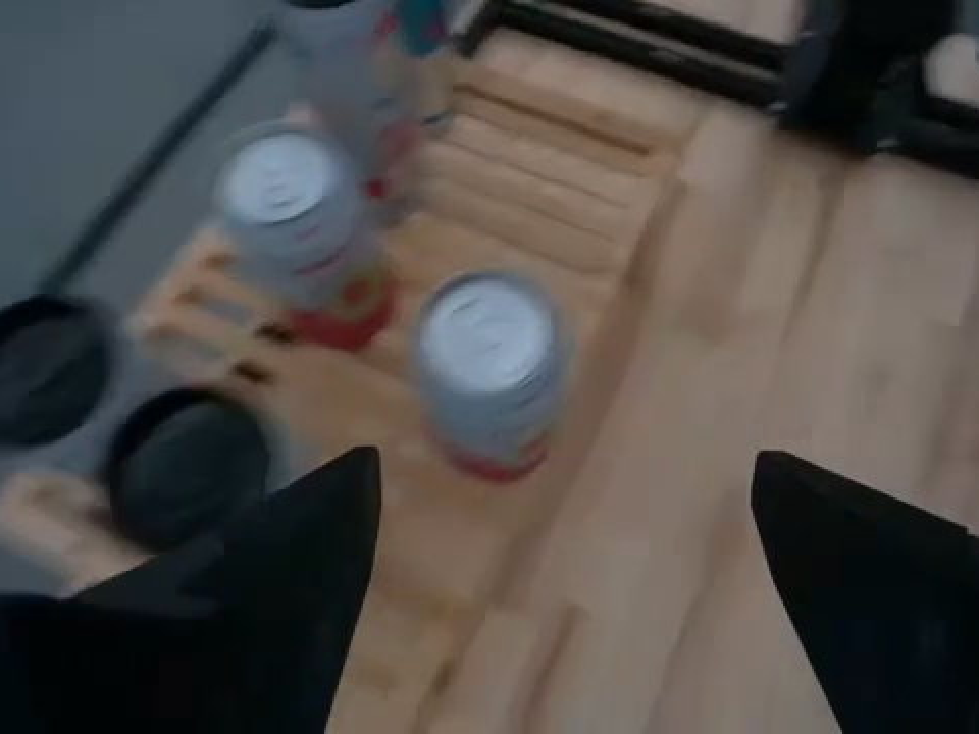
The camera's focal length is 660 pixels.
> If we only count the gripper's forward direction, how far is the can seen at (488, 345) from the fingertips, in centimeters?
13.5 cm from the fingertips.
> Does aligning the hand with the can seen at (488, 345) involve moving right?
No.
